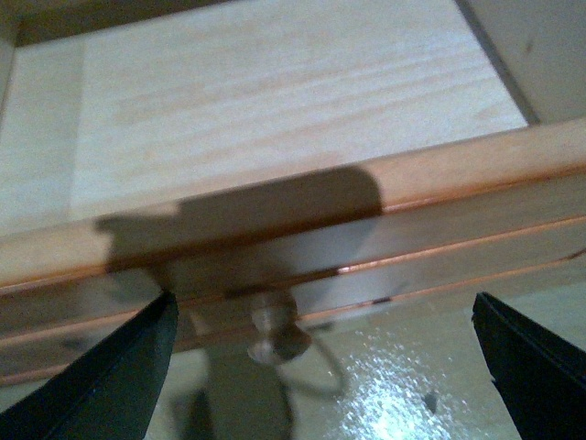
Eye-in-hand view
Find a knob. Give the pixel, then the depth in inches.
Answer:
<276, 337>, 5 inches
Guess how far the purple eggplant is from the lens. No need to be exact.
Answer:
I don't see any purple eggplant in this image.
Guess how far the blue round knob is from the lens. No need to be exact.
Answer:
This image doesn't seem to have a blue round knob in it.
